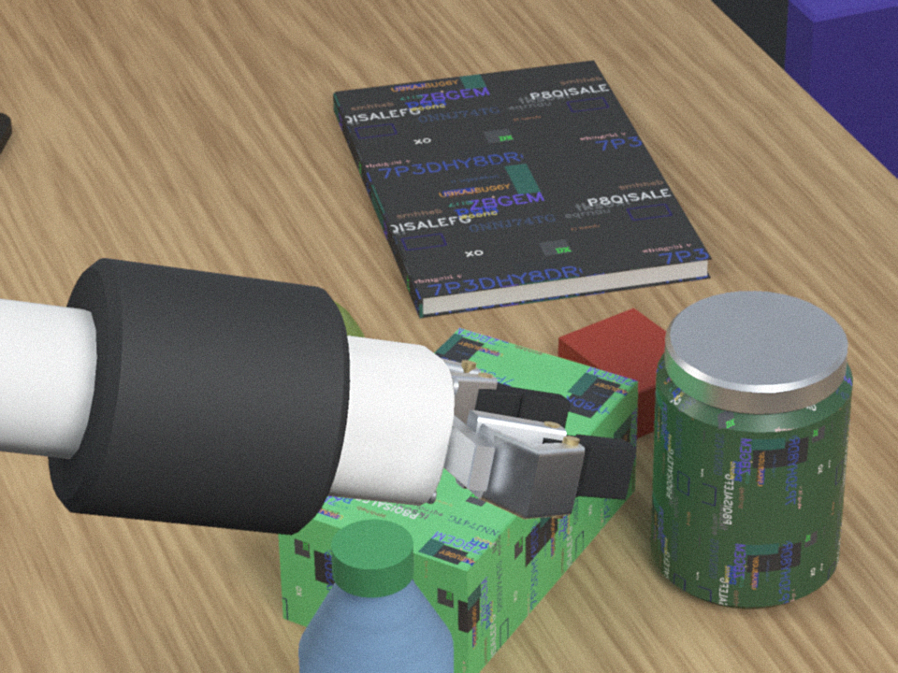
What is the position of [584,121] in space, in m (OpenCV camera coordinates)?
(0.076, -0.121, 1.592)

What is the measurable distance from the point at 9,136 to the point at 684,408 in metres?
0.556

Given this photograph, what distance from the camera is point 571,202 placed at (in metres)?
1.518

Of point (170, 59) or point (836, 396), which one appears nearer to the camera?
point (836, 396)

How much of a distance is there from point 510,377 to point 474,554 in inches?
5.23

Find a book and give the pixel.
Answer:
[515, 189]

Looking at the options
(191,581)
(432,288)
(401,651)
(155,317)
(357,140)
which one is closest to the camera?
(155,317)

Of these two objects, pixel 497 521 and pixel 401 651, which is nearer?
pixel 401 651

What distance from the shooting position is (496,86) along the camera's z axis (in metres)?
1.628

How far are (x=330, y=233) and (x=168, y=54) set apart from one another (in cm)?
23.4

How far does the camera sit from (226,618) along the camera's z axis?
1.246 m

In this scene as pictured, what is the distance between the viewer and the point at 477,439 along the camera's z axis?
77.0 centimetres

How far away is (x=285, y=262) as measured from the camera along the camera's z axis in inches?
58.84

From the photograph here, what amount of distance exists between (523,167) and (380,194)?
0.083 meters

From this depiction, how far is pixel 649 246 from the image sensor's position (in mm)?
1479

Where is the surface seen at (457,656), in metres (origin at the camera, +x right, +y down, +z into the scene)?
(0.004, 0.136, 1.199)

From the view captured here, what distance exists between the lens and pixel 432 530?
1.193 m

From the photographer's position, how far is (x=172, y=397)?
74.2 centimetres
